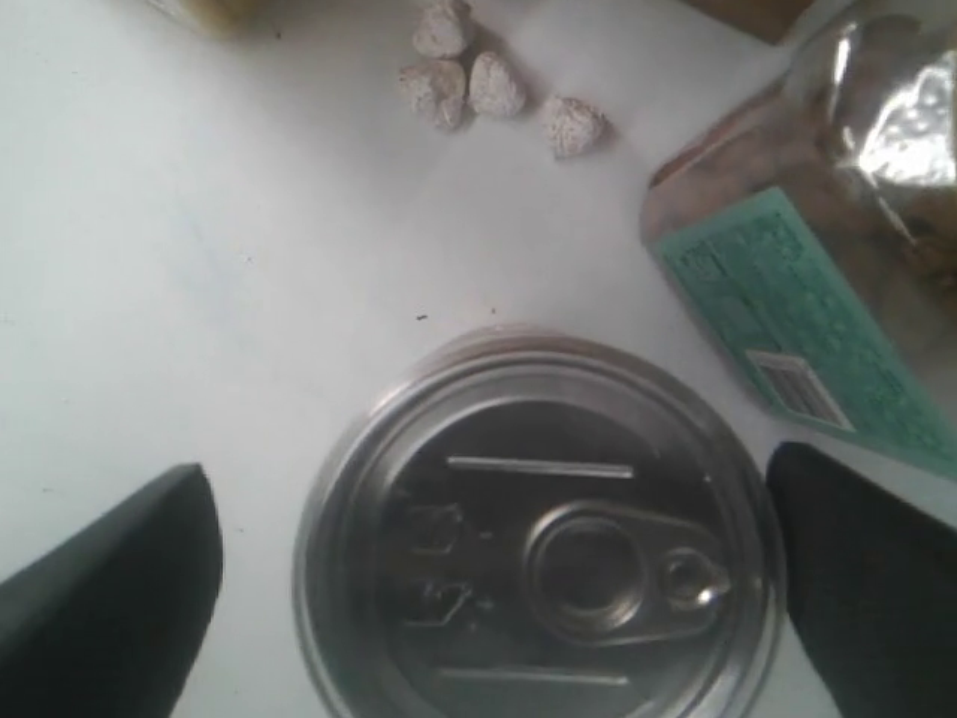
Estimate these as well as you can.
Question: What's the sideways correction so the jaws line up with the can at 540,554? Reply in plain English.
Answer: About 9 mm to the right.

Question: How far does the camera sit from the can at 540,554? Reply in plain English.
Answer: I'd estimate 104 mm.

